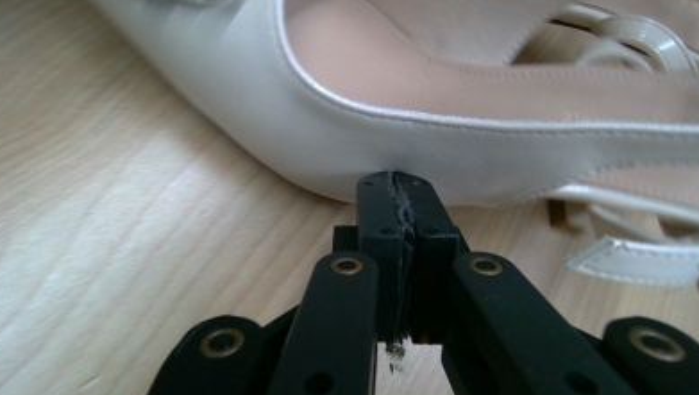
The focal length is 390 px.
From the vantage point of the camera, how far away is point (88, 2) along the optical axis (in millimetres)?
114

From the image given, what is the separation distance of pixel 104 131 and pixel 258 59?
0.049 meters

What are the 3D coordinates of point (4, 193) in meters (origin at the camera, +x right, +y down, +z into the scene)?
(-0.083, -0.001, 0.093)

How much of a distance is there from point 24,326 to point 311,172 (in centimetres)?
7.7

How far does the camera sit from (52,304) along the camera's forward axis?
0.091 meters

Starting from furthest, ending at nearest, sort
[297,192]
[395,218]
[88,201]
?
[297,192], [88,201], [395,218]

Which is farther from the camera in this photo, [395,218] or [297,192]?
[297,192]

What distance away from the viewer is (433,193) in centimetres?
8.7

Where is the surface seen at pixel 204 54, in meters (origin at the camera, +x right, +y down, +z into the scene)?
(-0.037, -0.036, 0.099)

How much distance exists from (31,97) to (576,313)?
195 mm

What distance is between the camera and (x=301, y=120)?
10.2cm

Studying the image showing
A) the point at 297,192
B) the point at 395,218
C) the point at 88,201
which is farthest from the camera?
the point at 297,192

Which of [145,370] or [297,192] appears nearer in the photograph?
[145,370]

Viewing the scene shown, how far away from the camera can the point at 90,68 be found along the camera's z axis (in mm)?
109

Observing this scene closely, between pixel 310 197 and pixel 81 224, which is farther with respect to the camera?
pixel 310 197

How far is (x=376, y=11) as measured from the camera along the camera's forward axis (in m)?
0.140

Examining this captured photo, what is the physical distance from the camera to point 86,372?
8.9 cm

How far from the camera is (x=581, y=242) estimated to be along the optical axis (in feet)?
0.541

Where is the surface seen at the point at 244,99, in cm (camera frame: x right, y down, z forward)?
(-2.8, -2.6, 10.2)

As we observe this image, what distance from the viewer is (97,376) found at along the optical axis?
3.54 inches

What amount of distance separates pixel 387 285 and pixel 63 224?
0.081m

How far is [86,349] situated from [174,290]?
0.022 meters

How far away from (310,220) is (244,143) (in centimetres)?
3.0
